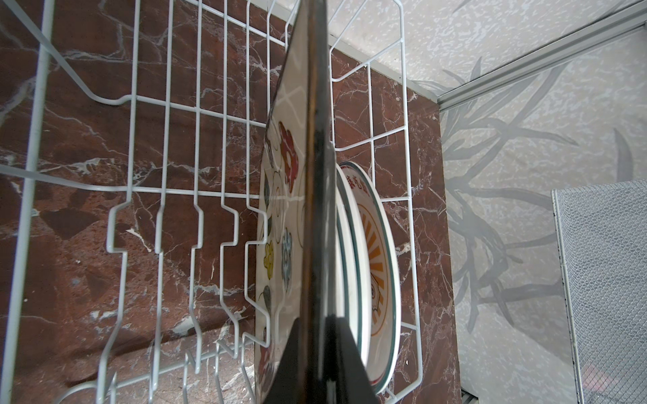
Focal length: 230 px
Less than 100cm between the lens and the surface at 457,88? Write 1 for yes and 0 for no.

1

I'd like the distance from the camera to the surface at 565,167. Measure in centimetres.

Somewhere near 45.8cm.

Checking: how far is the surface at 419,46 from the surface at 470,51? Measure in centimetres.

About 11.7cm apart.

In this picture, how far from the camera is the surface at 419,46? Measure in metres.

About 0.457m.

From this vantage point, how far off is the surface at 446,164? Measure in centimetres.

The depth is 64.7cm.

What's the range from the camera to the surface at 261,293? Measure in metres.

0.230m.

